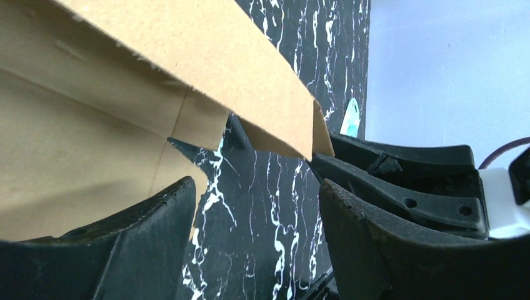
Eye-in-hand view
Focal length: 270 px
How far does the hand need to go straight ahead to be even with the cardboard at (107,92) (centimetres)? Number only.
5
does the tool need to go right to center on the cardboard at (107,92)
No.
